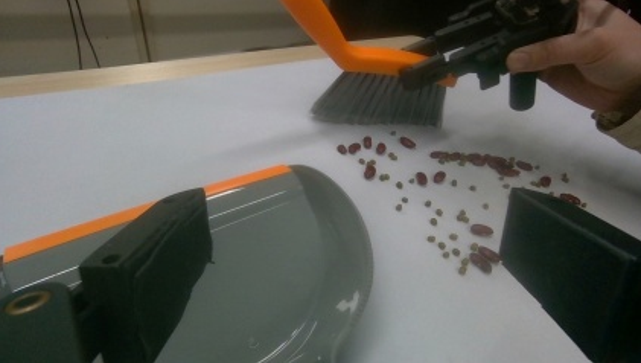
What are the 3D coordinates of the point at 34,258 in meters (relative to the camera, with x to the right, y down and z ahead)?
(-0.149, 0.040, 0.172)

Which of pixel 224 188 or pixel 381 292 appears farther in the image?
pixel 224 188

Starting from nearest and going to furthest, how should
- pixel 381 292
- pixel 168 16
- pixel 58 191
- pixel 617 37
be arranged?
pixel 381 292 < pixel 58 191 < pixel 617 37 < pixel 168 16

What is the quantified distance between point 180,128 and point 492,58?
0.875 ft

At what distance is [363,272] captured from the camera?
17.1 centimetres

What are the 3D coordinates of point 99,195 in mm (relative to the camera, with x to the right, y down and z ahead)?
(-148, 10, 220)

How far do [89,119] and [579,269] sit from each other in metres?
0.339

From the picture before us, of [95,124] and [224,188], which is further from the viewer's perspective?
[95,124]

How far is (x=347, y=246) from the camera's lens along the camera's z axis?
0.651ft

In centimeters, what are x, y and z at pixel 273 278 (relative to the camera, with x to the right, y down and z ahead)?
(-2.7, 5.6, 19.0)

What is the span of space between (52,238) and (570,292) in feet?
0.773

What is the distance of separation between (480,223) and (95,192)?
277 mm

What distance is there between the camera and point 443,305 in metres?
0.193

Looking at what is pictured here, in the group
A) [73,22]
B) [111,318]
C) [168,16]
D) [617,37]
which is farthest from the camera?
[168,16]

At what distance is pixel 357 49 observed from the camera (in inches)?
11.14

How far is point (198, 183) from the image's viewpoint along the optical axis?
0.795 feet

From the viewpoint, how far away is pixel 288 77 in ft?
1.337

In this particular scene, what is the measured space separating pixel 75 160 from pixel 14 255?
0.294 ft

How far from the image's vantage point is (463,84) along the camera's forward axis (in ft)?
1.542

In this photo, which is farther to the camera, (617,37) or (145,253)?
(617,37)

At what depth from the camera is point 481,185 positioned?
0.289 m

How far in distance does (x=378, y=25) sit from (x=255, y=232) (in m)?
1.400

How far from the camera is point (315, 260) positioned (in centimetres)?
20.4
